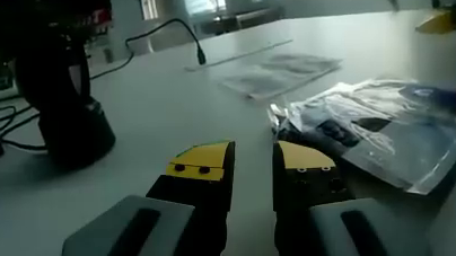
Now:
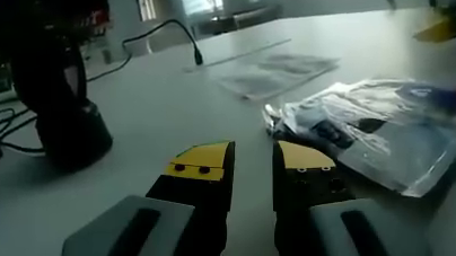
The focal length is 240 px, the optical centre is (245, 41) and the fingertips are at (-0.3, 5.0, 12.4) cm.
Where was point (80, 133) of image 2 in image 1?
[83, 131]
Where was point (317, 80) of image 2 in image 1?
[321, 80]
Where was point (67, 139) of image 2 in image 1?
[69, 137]
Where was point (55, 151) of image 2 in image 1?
[58, 149]
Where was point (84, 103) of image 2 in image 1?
[87, 100]
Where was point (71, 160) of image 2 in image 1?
[74, 158]
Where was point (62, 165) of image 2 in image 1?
[64, 163]
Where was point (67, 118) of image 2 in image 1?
[70, 116]
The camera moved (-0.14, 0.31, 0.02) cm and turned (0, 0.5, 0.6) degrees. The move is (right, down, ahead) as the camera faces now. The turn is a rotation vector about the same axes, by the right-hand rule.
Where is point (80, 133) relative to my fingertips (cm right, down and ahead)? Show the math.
Match in image 1: (83, 131)
Lens distortion: too large to triangulate
Depth by eye: about 18.6 cm
Right of the camera: about -16.6 cm
Down from the camera: about 9.4 cm
From the fingertips = (right, down, depth) - fingertips = (-16.6, 9.4, 18.6) - (-0.3, 5.0, 12.4) = (-16.3, 4.4, 6.2) cm
Between the fingers? no
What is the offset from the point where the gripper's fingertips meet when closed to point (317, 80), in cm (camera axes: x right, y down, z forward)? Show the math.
Match in image 1: (321, 80)
Lens distortion: small
Without the rotation = (321, 80) rotated by (0, -0.5, -0.6) degrees = (319, 79)
Disparity in x = 319 - 317 = 2 px, too small to triangulate
Depth by eye: about 31.7 cm
Right of the camera: about 10.0 cm
Down from the camera: about 5.5 cm
From the fingertips = (right, down, depth) - fingertips = (10.0, 5.5, 31.7) - (-0.3, 5.0, 12.4) = (10.3, 0.5, 19.3) cm
Between the fingers? no
